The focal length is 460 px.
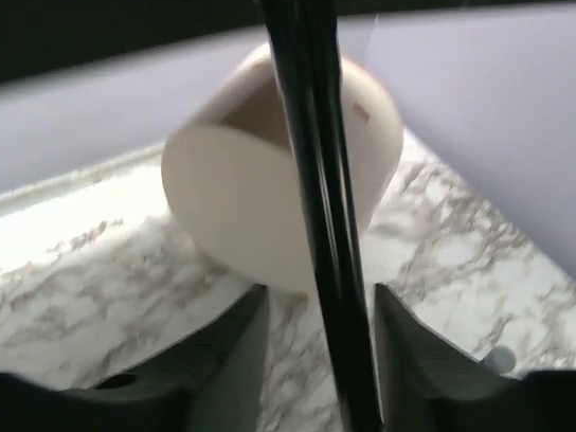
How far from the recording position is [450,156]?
826 mm

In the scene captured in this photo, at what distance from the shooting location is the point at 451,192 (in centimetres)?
77.5

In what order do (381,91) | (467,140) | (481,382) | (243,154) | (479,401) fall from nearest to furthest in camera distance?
1. (479,401)
2. (481,382)
3. (243,154)
4. (381,91)
5. (467,140)

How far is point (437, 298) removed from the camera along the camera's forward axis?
63.5 cm

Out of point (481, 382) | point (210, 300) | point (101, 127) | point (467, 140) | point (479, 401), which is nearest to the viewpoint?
point (479, 401)

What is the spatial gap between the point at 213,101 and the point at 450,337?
1.394 ft

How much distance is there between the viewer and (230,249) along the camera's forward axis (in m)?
0.56

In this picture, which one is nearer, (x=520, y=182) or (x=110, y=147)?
(x=110, y=147)

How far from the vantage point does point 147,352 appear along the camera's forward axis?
1.743 feet

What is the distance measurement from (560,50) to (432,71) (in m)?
0.23

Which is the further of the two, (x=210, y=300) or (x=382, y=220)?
(x=382, y=220)

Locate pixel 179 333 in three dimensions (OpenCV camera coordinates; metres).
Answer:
(-0.125, 0.138, 0.550)

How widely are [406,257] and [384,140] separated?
0.24 meters

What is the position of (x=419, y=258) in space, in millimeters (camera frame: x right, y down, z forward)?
(200, 65, 674)

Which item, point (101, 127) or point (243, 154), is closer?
point (243, 154)

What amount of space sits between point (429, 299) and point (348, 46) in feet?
1.69

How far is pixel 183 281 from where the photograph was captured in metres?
0.59

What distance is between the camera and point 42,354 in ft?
1.69

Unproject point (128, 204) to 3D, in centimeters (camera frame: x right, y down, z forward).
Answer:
(-21.4, -1.4, 65.5)

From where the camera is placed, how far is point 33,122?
59.9 centimetres

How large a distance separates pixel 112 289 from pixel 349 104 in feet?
1.16

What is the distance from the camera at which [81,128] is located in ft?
2.12
